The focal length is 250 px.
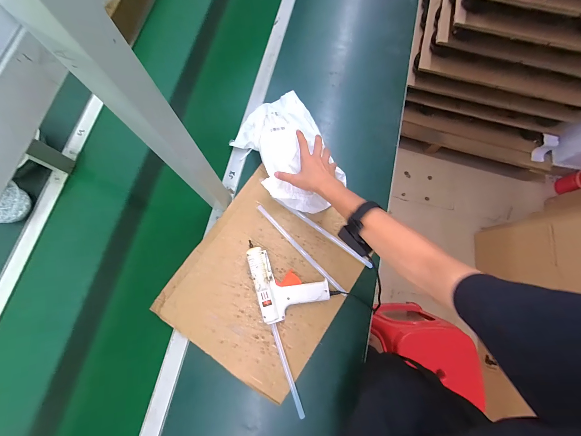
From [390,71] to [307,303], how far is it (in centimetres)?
70.1

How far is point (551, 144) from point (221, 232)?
5.442 feet

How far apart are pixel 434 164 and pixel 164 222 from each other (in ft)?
4.427

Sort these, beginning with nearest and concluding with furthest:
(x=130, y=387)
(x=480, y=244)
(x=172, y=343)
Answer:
(x=172, y=343) < (x=130, y=387) < (x=480, y=244)

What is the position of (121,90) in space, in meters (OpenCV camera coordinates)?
(-0.157, -0.119, 0.237)

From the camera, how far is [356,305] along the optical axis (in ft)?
1.942

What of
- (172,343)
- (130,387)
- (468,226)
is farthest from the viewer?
(468,226)

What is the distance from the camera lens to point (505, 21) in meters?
0.942

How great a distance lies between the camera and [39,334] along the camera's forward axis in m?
0.654

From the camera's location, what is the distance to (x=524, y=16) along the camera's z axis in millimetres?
923

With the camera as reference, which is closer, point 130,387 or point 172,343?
point 172,343

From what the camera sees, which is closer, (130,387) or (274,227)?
(274,227)

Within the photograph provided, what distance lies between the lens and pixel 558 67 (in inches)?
41.21

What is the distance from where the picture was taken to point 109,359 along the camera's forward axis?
0.783 meters

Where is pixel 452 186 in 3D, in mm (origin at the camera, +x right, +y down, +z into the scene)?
(870, -171, 1366)

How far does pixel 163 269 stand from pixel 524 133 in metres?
1.779

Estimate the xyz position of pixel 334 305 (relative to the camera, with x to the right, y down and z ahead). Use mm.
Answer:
(101, 202, 591)

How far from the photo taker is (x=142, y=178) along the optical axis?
0.681 meters

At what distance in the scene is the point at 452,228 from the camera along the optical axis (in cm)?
145.1

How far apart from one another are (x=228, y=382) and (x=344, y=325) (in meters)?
0.291

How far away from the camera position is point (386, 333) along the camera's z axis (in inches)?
37.05

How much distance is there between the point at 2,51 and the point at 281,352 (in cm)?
59.0

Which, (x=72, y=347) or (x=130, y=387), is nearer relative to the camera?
(x=72, y=347)
